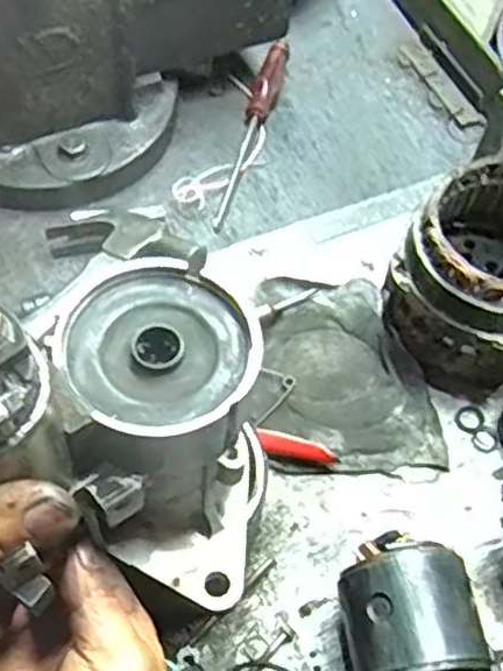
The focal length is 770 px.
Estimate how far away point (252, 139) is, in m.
0.73
